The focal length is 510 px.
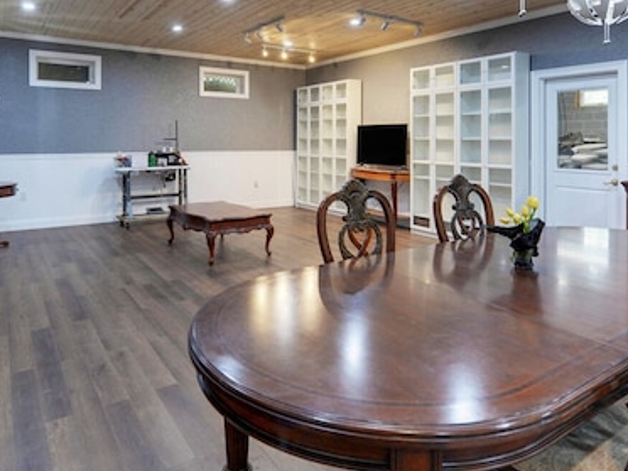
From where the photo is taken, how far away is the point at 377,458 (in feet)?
3.24

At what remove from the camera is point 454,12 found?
18.9ft

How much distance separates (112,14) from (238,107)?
3.36 meters

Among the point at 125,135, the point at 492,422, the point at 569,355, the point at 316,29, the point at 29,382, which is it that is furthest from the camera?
the point at 125,135

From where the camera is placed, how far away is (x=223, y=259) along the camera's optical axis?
5.49 m

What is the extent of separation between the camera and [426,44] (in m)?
7.14

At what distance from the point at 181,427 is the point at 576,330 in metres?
1.69

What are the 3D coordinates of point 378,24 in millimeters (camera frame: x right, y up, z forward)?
(814, 2648, 6381)

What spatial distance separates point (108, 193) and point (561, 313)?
761 cm

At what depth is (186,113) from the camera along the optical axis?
8535 millimetres

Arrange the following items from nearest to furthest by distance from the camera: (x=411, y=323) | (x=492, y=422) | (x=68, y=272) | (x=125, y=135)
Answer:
(x=492, y=422) < (x=411, y=323) < (x=68, y=272) < (x=125, y=135)

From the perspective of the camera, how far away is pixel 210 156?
8862mm

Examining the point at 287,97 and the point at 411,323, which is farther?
the point at 287,97

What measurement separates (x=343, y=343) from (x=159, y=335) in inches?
94.0

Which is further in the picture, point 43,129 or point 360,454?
point 43,129

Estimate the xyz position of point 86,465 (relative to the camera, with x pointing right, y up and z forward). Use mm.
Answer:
(-886, -895, 2024)

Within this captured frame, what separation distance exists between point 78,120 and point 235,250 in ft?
12.0

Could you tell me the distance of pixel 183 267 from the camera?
5.13m

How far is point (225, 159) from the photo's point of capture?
9043 mm

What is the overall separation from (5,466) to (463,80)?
6.00 metres

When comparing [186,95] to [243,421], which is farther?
[186,95]

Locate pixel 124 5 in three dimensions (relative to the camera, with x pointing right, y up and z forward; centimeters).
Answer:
(-208, 252, 557)

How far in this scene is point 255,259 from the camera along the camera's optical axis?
18.0ft
